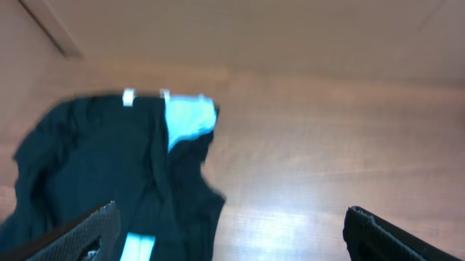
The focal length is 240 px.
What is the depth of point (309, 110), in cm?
59.2
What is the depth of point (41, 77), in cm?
61.8
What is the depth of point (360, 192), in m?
0.490
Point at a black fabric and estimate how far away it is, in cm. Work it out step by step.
Pixel: (94, 159)
Edges: (19, 169), (205, 184)
Size in the image = sqrt((205 - 19)**2 + (184 - 169)**2) = 187 px
Real size ~ 36.7 cm
Depth = focal length * real size / size in the image = 240 * 36.7 / 187 = 47.1 cm
